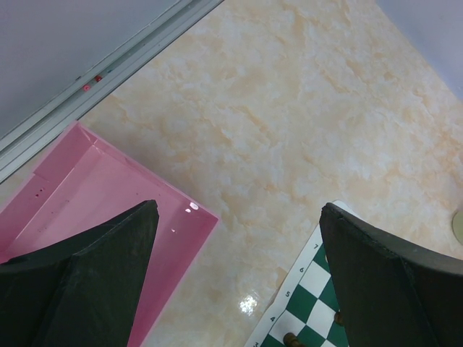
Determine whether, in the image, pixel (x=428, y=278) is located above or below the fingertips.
below
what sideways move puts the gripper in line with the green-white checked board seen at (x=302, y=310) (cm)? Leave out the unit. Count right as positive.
+8.8
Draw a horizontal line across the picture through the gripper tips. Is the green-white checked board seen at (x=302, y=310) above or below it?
below
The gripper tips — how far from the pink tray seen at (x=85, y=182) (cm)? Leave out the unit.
23.8
